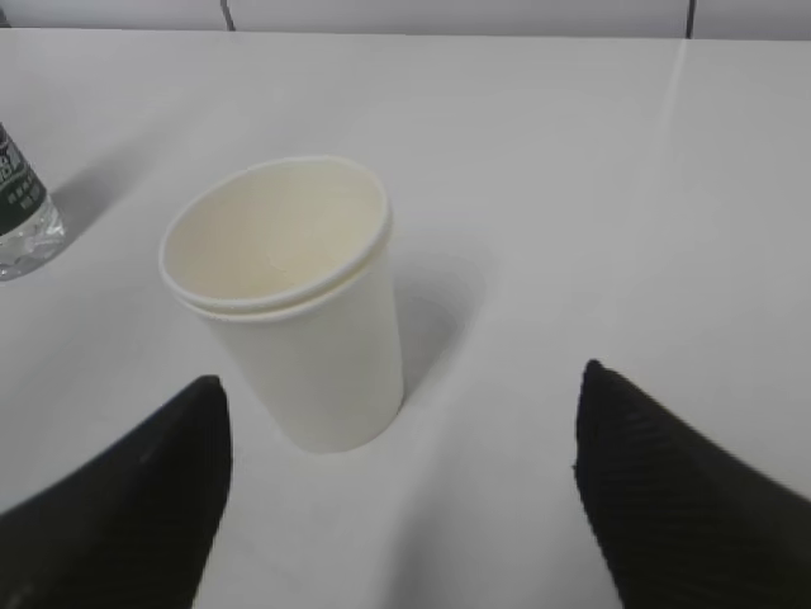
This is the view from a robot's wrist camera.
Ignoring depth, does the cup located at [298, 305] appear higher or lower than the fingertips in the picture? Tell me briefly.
The cup located at [298, 305] is higher in the picture.
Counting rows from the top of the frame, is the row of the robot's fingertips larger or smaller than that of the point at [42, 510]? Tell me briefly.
The row number is smaller for the robot's fingertips.
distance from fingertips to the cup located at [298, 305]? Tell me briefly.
Something like 6.0 cm.
